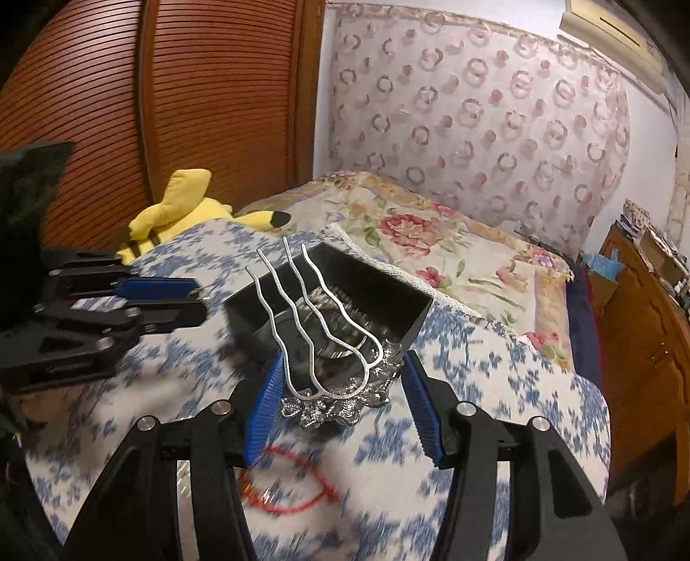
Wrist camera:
Q: Check whether the distance from the camera to the surface at 346,263 exceeds 10 cm. True or false?
A: True
Q: What depth does the camera see the surface at 484,113 at (centimetres)? Answer in a sentence.
A: The surface at 484,113 has a depth from the camera of 131.0 cm.
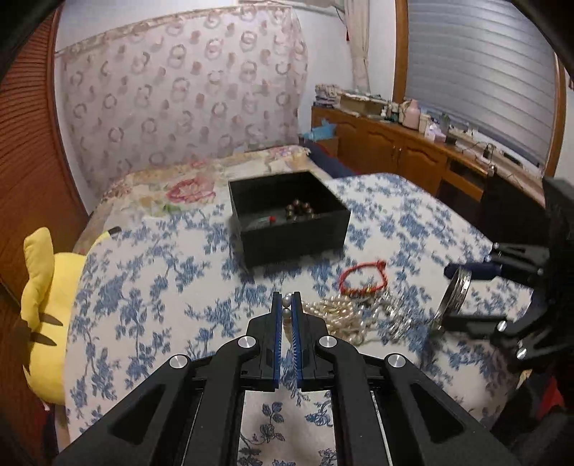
Q: Check whether the distance from the camera to the black open box near 287,222 exceeds 11 cm. True or false?
A: True
Q: What depth does the camera see the wooden cabinet near 394,150 at (centimetres)? Answer in a sentence.
A: The wooden cabinet near 394,150 has a depth from the camera of 135.5 cm.
